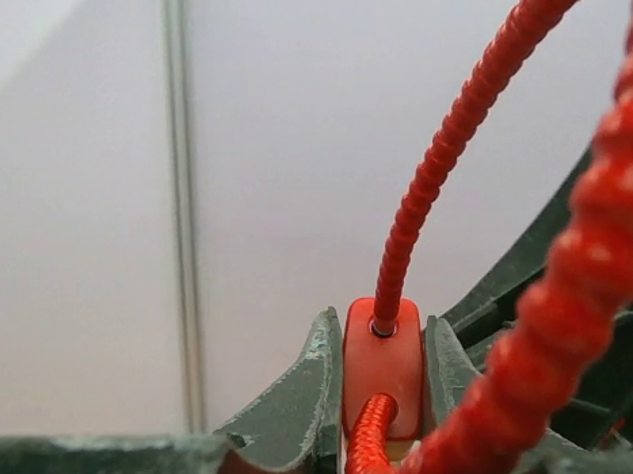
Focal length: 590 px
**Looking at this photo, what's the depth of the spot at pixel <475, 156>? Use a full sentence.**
Seen from the camera, the spot at pixel <475, 156> lies at a depth of 781 millimetres.

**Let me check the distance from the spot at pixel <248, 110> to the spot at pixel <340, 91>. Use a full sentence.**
The spot at pixel <248, 110> and the spot at pixel <340, 91> are 166 millimetres apart.

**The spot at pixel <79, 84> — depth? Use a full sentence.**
From the lens, the spot at pixel <79, 84> is about 868 millimetres away.

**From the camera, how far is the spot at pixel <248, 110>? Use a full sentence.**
Looking through the camera, the spot at pixel <248, 110> is about 954 millimetres away.

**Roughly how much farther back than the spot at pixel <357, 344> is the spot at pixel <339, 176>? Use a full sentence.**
The range offset of the spot at pixel <339, 176> beyond the spot at pixel <357, 344> is 772 millimetres.

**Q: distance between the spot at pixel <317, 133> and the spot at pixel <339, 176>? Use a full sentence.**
A straight line from the spot at pixel <317, 133> to the spot at pixel <339, 176> would be 73 millimetres long.

